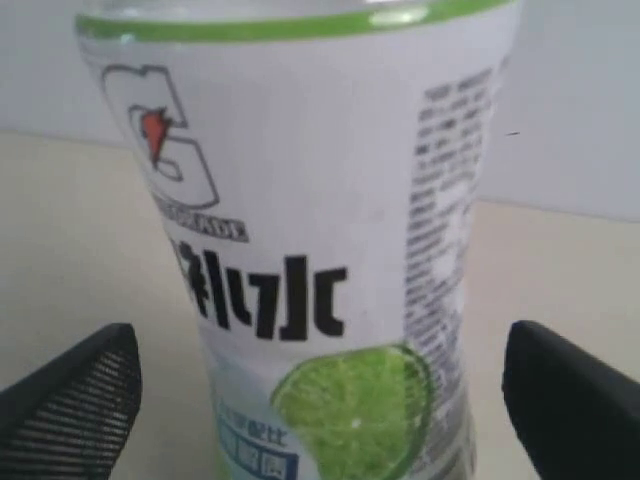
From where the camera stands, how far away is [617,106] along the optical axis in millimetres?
254

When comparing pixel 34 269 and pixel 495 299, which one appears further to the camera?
pixel 34 269

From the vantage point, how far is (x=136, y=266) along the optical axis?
28.6cm

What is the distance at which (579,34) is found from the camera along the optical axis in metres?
0.245

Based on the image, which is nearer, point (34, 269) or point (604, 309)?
point (604, 309)

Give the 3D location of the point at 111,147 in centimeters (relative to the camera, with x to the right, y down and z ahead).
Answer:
(-19.2, -6.8, 45.9)

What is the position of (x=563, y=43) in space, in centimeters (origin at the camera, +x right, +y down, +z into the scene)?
(12.3, -8.9, 25.0)

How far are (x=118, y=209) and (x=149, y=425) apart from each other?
7.84 inches

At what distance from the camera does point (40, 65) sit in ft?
1.416

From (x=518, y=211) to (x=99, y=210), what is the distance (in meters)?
0.282

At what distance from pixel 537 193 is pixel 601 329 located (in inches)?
4.17

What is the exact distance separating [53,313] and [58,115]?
275mm

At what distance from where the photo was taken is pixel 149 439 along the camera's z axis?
0.604 ft

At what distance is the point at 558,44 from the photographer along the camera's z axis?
25.1 centimetres

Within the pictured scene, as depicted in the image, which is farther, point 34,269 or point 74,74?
point 74,74

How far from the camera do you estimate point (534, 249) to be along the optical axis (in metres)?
0.268

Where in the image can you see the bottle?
(311, 231)

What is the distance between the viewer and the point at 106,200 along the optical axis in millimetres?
366
